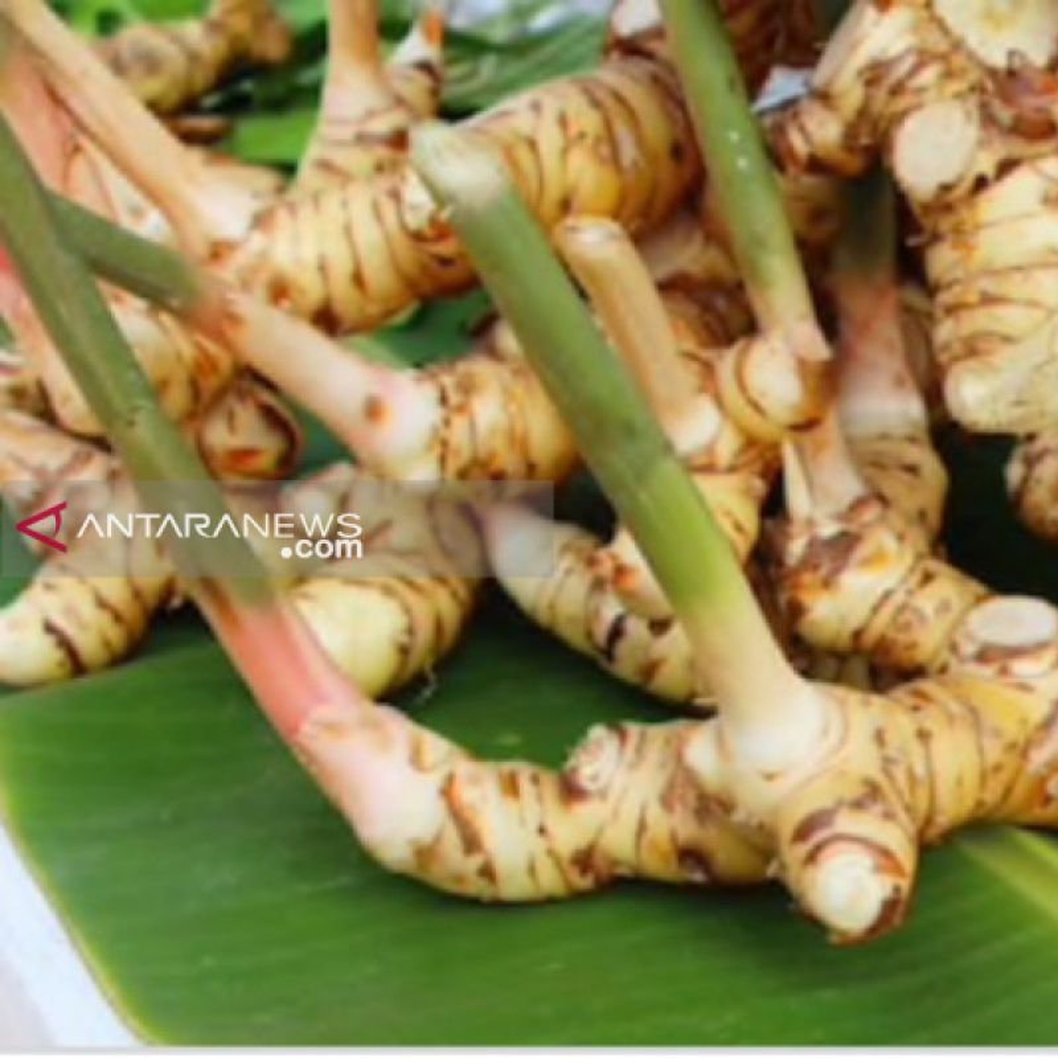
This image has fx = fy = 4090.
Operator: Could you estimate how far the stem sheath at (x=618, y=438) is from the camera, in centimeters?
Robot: 68.1 centimeters.
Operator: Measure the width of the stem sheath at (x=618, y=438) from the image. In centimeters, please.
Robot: 1.3 centimeters or so.
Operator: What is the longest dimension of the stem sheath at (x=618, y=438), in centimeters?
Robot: It measures roughly 12.0 centimeters.
